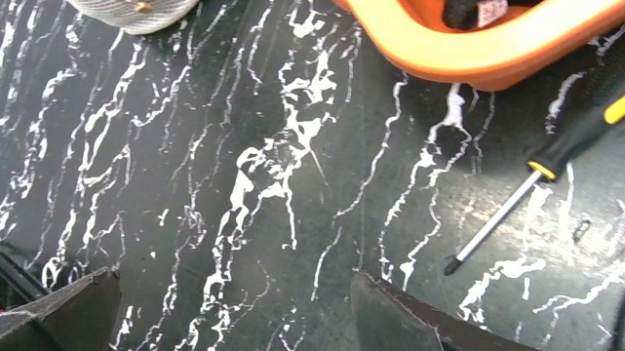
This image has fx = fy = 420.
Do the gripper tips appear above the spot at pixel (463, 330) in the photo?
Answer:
yes
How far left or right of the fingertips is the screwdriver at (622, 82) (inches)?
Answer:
7.3 inches right
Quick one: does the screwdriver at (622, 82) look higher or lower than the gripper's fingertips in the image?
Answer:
higher
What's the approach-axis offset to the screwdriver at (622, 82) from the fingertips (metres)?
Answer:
0.096 metres
